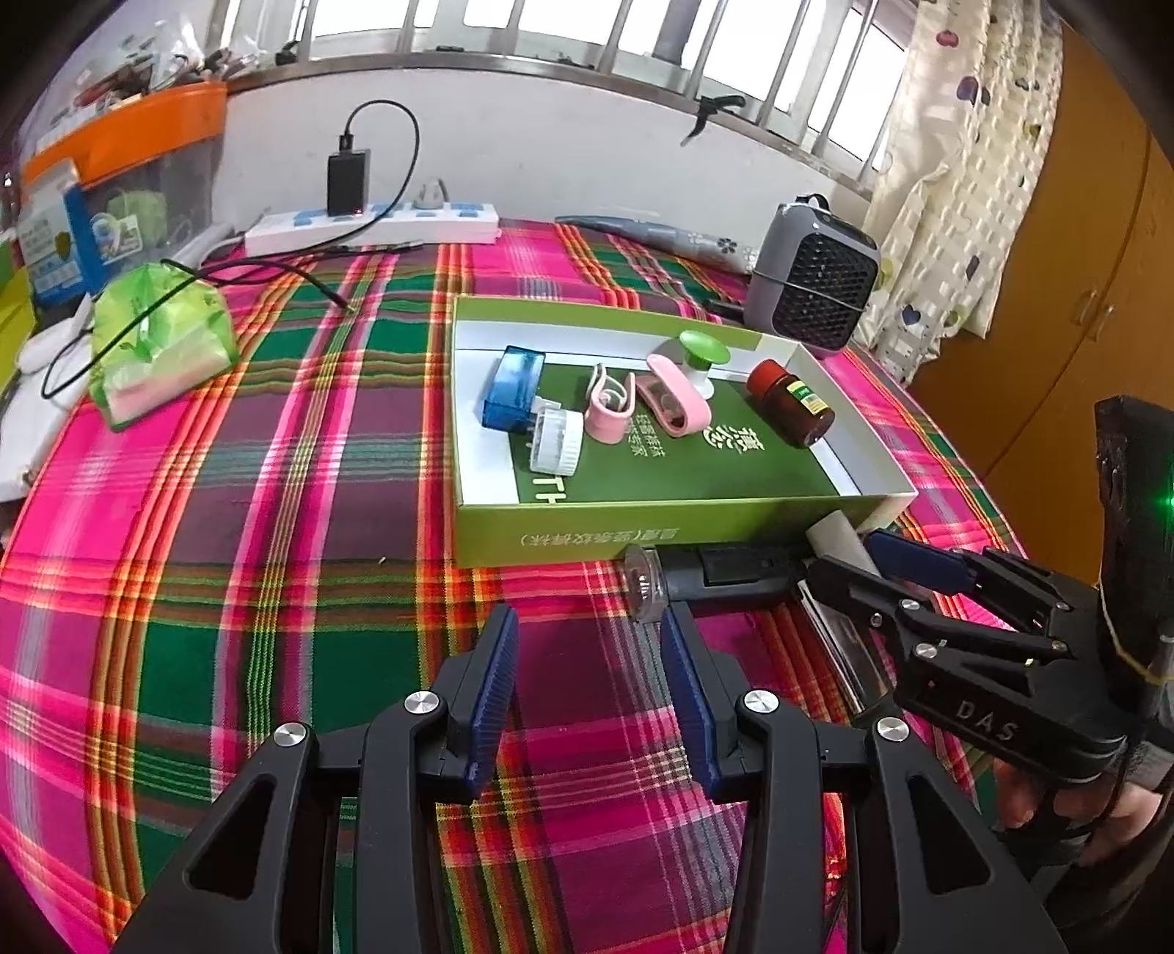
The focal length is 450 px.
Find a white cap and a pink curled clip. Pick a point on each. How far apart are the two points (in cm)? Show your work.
White cap: pixel (556, 445), depth: about 17.6 cm
Pink curled clip: pixel (682, 412), depth: about 21.9 cm
Difference in the image plane: about 6.4 cm
Depth difference = 21.9 - 17.6 = 4.3 cm
Straight-line distance = sqrt(difference in the image plane^2 + depth difference^2) = sqrt(6.4^2 + 4.3^2) = 7.7 cm
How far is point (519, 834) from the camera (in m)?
0.10
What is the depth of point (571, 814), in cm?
11.1
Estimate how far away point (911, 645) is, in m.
0.10
